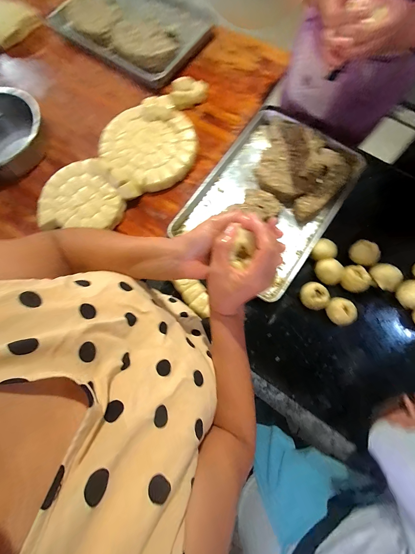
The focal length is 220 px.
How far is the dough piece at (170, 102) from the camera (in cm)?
78.5
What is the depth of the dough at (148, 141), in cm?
74.9
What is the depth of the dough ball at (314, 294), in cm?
65.4
